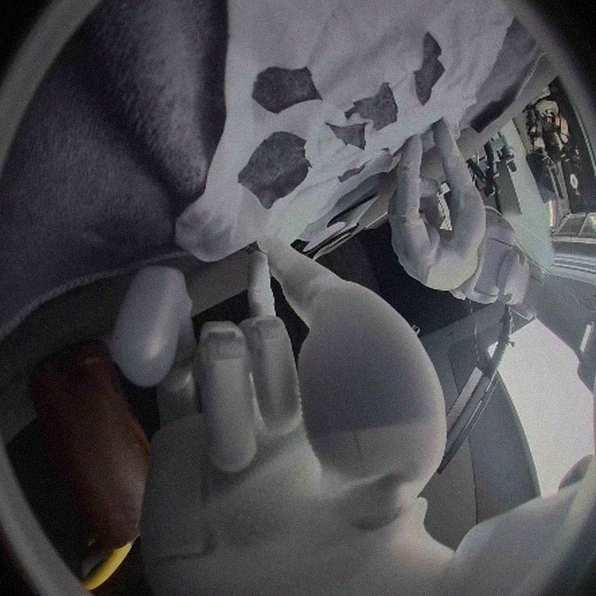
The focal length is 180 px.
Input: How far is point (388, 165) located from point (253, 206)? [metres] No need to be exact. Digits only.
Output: 0.15
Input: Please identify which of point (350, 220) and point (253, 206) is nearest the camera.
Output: point (253, 206)
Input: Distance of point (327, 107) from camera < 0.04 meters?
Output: No.
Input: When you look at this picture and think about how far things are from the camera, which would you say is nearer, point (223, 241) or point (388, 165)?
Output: point (223, 241)
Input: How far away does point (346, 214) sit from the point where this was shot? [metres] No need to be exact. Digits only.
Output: 0.26
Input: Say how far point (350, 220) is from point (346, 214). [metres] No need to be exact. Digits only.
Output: 0.06
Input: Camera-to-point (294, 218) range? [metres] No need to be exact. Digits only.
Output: 0.16
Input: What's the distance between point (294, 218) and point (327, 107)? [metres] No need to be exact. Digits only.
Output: 0.10
